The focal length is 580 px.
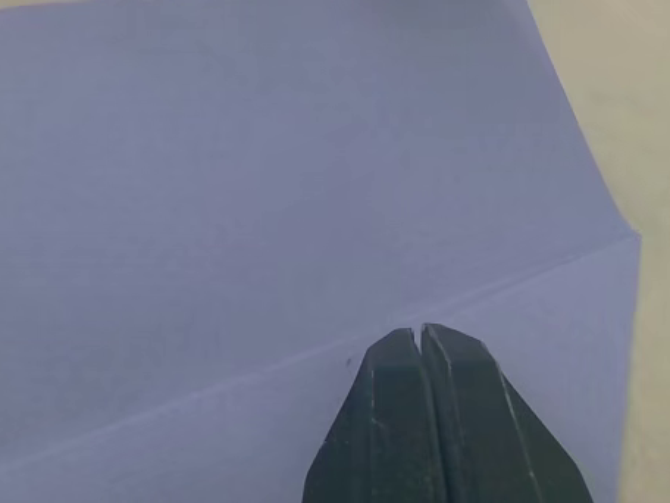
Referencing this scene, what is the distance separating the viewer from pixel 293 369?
10.0 centimetres

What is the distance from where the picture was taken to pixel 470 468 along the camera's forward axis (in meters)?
0.060

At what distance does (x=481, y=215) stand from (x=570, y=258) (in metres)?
0.021

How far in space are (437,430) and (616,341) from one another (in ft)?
0.203

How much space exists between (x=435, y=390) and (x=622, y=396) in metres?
0.055

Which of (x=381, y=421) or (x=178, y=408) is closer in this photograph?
(x=381, y=421)

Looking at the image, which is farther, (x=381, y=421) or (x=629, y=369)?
(x=629, y=369)

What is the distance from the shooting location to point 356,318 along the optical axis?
0.349ft

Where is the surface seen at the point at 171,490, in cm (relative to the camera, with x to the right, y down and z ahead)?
(-2.5, 3.7, 8.8)

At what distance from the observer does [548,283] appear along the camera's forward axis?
0.115m

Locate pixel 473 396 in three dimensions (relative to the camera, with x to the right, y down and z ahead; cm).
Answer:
(1.7, 1.8, 6.9)

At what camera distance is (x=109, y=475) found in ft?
0.290

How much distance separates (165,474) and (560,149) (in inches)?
4.18

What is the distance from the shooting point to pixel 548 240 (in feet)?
0.393

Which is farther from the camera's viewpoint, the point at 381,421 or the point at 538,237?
the point at 538,237

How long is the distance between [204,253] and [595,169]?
90 mm

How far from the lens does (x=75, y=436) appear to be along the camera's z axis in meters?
0.090

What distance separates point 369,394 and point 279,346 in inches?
1.33

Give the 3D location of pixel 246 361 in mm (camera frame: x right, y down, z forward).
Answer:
(-15, 19, 99)

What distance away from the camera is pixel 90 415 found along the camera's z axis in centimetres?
9.2

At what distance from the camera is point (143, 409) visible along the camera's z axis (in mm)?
93
